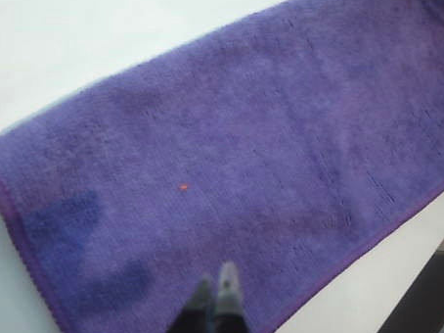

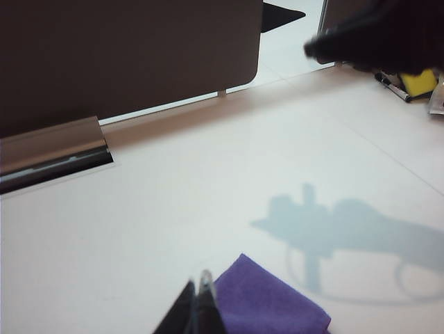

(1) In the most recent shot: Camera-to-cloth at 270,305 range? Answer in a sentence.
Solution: I'd say 16.0 inches.
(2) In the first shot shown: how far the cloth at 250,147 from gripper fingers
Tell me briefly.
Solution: Something like 5.2 inches.
